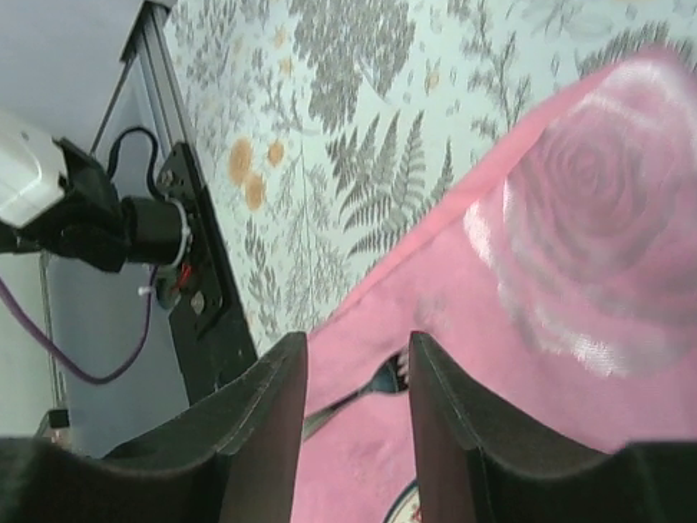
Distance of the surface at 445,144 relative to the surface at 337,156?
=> Roughly 9.4 centimeters.
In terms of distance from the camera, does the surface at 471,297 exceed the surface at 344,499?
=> No.
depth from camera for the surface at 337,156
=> Roughly 38.3 centimeters.
